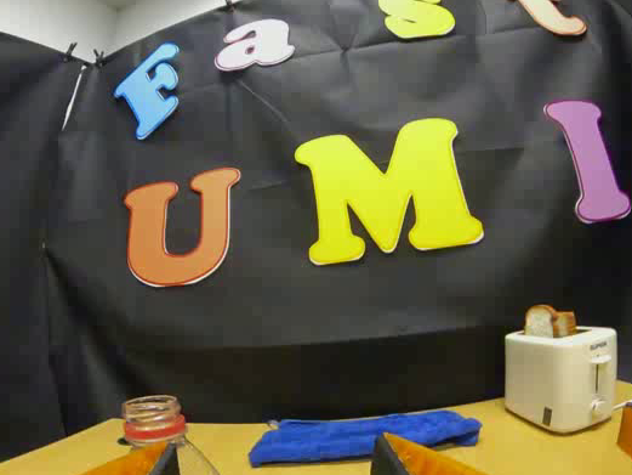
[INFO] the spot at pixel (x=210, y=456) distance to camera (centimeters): 50.1
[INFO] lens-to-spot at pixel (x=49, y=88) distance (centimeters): 92.2
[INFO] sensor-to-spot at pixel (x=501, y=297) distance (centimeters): 61.2
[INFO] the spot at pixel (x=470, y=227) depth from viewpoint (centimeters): 65.0
